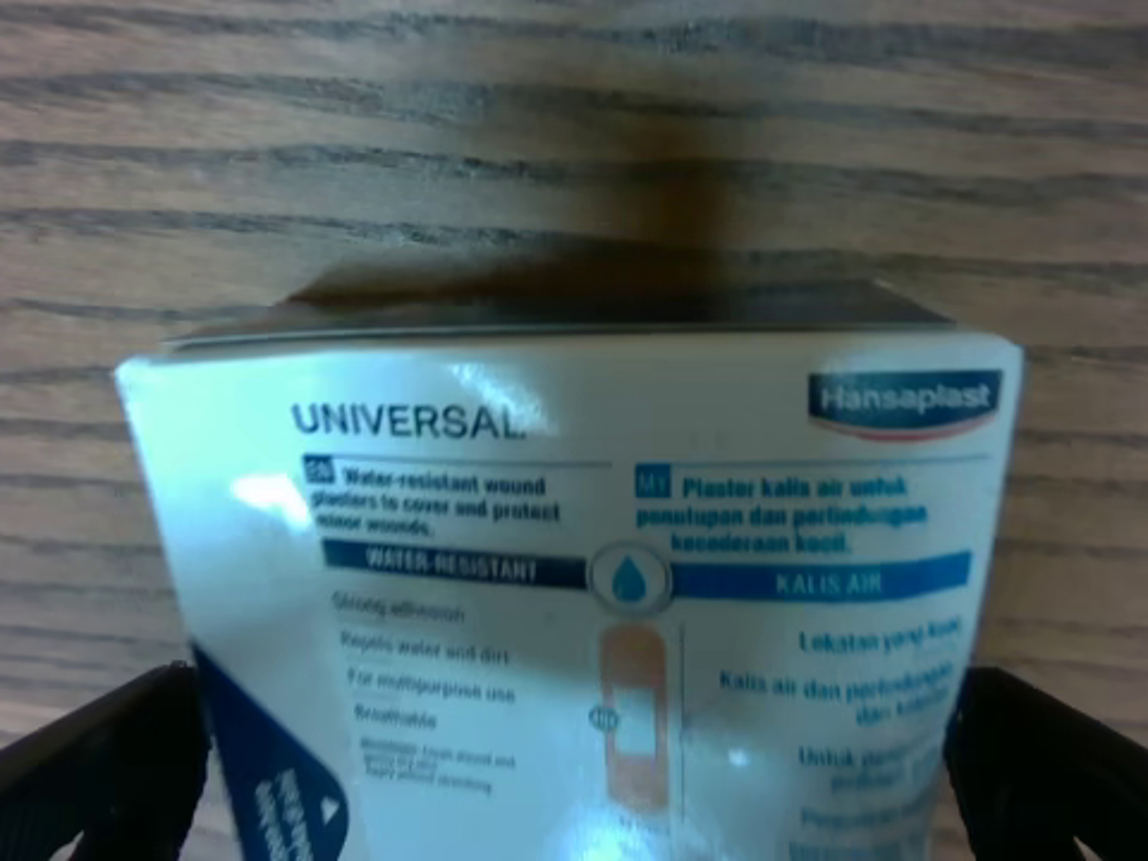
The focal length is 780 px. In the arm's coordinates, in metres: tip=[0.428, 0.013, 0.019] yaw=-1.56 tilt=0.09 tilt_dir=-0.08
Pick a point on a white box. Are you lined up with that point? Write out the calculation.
White box: at (577, 548)
Spot straight below the gripper: (565, 712)
Gap right in the picture ≈ 0.001 m
Gap up in the picture ≈ 0.029 m
Picture right, in the arm's axes = (cos(yaw), sin(yaw)) = (cos(-1.56), sin(-1.56)) = (0.011, -1.000)
Picture up, in the arm's axes = (-sin(yaw), cos(yaw)) = (1.000, 0.011)
Move = gap right · picture right + gap up · picture up = 0.001 · (0.011, -1.000) + 0.029 · (1.000, 0.011) = (0.029, -0.001) m
Target = tip + move = (0.428, 0.013) + (0.029, -0.001) = (0.457, 0.012) m
Distance to move = √(0.029² + (-0.001)²) = 0.029 m
Lined up (within 0.02 m)? 0.029 ≥ 0.02, so no
